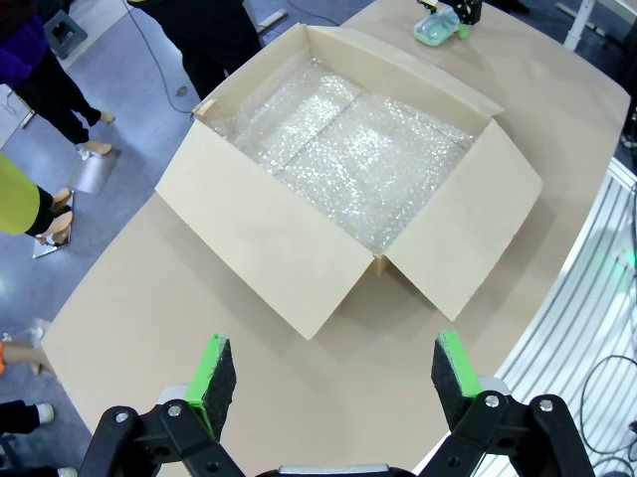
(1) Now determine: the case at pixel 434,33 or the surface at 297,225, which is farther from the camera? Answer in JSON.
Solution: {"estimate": "case at pixel 434,33"}
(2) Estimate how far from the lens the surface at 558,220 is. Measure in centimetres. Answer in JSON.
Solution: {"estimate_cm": 48.0}
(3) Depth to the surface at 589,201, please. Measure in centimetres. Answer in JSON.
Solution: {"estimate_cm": 48.1}
